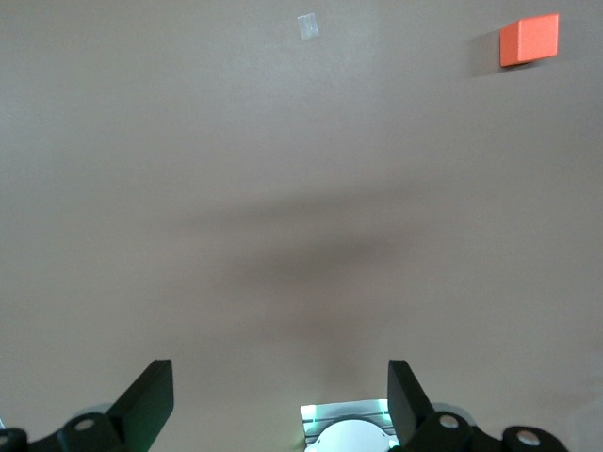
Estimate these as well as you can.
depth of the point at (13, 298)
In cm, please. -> Approximately 62.7 centimetres
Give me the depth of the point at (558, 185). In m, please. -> Approximately 0.563 metres
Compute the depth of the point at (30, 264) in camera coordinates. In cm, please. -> Approximately 60.8 centimetres
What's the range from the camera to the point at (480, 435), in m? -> Approximately 0.104 metres
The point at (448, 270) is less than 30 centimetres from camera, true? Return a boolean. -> False
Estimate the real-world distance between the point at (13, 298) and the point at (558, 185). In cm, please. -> Approximately 92.1 centimetres
